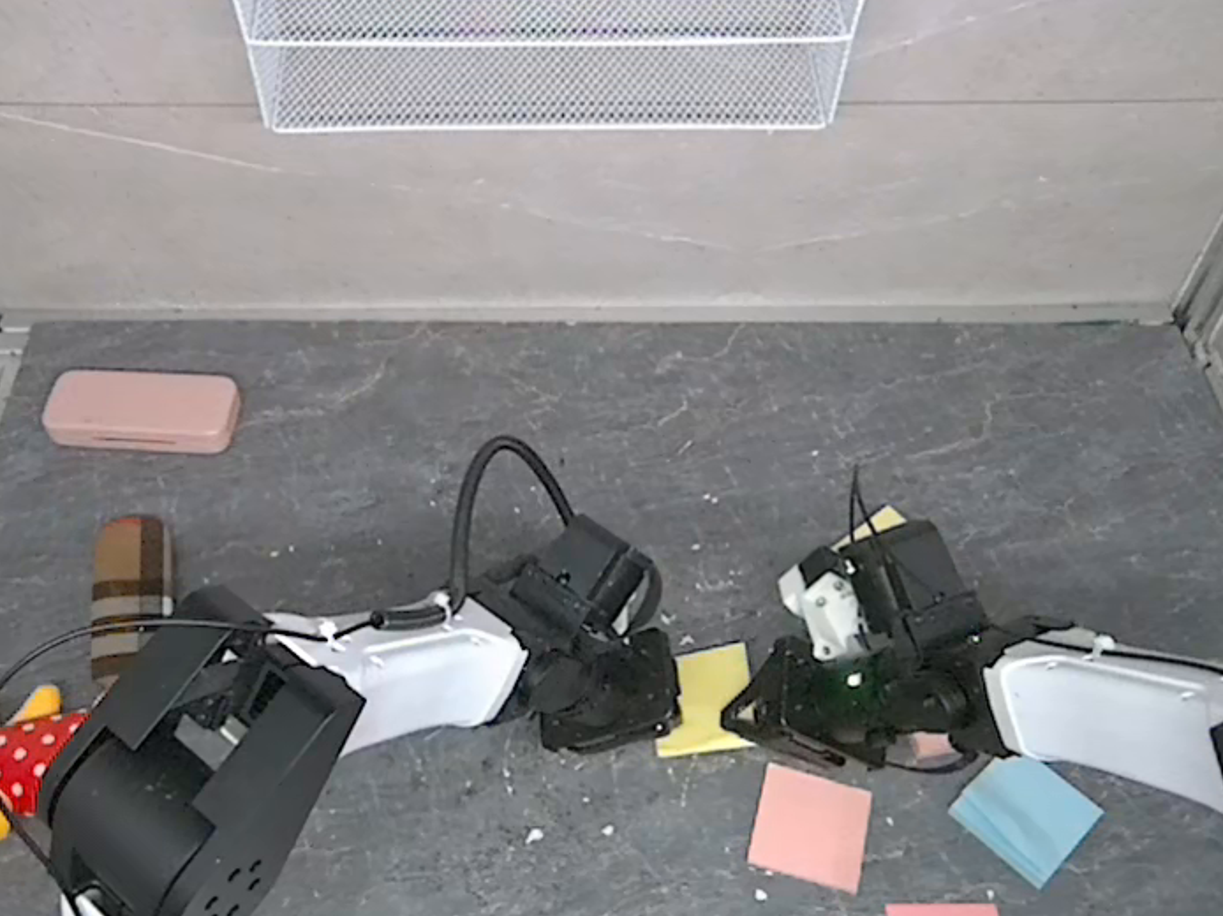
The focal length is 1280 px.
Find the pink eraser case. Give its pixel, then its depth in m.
(192, 413), 1.132 m
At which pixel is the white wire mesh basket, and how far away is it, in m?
(670, 34), 0.898 m
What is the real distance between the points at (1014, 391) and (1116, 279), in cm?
18.6
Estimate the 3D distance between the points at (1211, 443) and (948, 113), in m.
0.384
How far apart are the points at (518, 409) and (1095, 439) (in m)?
0.517
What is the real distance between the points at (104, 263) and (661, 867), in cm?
75.2
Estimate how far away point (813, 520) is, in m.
1.087
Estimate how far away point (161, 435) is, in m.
1.132
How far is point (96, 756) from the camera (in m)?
0.539
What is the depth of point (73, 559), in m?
1.061
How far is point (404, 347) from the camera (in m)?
1.218
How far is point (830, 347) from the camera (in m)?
1.215
